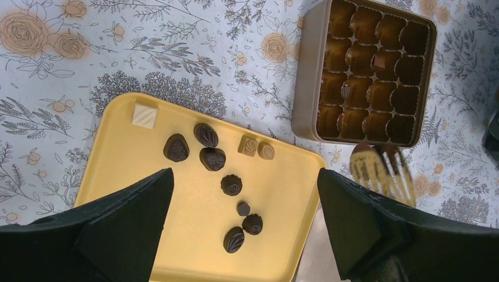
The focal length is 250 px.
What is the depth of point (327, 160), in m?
0.39
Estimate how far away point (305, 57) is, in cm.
33.6
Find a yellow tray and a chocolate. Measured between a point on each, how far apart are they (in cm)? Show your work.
Yellow tray: pixel (279, 194), depth: about 37.0 cm
Chocolate: pixel (212, 155), depth: about 31.5 cm
Difference across the image: about 10.8 cm
Depth difference = 37.0 - 31.5 = 5.5 cm
Straight-line distance = sqrt(difference across the image^2 + depth difference^2) = sqrt(10.8^2 + 5.5^2) = 12.1 cm
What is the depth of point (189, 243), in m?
0.34
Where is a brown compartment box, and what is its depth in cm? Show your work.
Location: (383, 37)
Edges: (298, 65), (429, 81)
Span in the image = sqrt((429 - 298)^2 + (81 - 65)^2) = 132 px
Actual span: about 19.3 cm
Distance from the camera = focal length * actual span / span in the image = 250 * 19.3 / 132 = 36.6 cm
